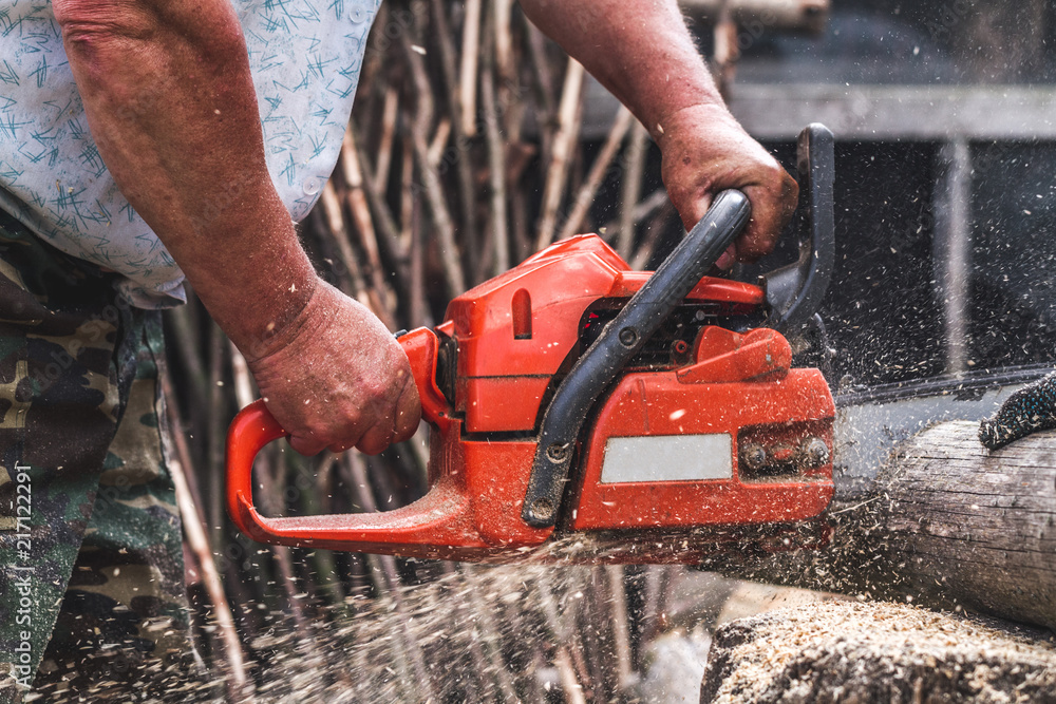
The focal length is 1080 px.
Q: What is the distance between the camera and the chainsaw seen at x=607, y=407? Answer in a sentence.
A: The distance from the camera to the chainsaw seen at x=607, y=407 is 71.2 cm.
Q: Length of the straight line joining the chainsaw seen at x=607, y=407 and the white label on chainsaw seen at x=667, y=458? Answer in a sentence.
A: In the real scene, the chainsaw seen at x=607, y=407 and the white label on chainsaw seen at x=667, y=458 are separated by 5.3 cm, point to point.
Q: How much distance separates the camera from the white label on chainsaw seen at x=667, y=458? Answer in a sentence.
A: The white label on chainsaw seen at x=667, y=458 appears at a camera distance of 71.6 cm.
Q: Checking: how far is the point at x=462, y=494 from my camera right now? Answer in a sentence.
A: From where the picture was taken, the point at x=462, y=494 is about 72.4 cm away.
